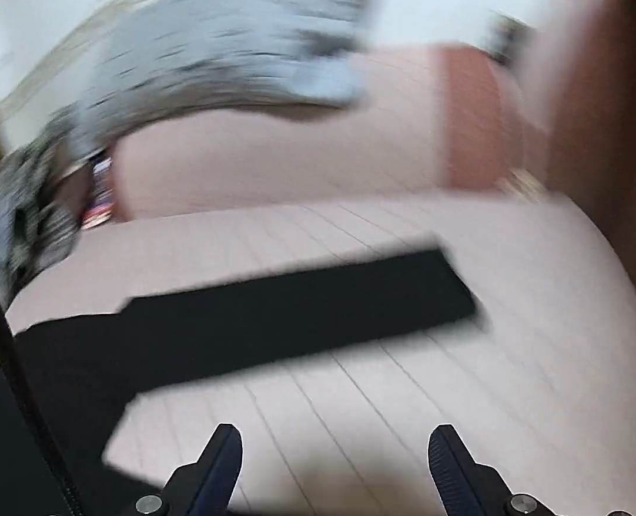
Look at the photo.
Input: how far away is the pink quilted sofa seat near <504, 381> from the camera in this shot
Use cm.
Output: 22.7 centimeters
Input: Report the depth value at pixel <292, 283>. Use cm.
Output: 36.6 centimeters
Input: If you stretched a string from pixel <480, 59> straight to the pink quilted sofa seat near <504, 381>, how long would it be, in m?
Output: 0.508 meters
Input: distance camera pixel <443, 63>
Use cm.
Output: 47.9 centimeters
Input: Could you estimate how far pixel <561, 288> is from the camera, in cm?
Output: 29.6 centimeters
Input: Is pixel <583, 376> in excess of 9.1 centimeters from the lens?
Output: Yes
